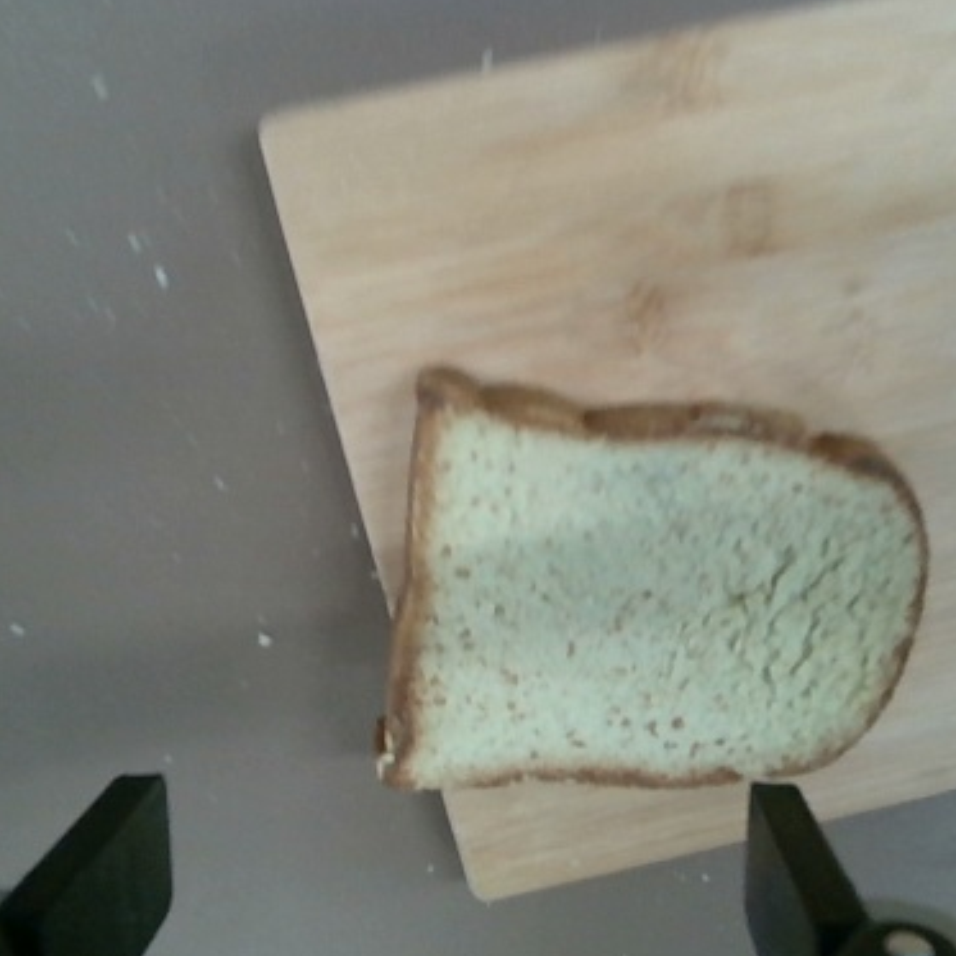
What would you say the width of the slice seen at 659,595 is? Give it in cm. 13.8
How far does the camera sit from the slice seen at 659,595? Give it in cm. 26.4
Distance from the cutting board seen at 865,211 to the slice seen at 659,595? Give it in cm. 11.1
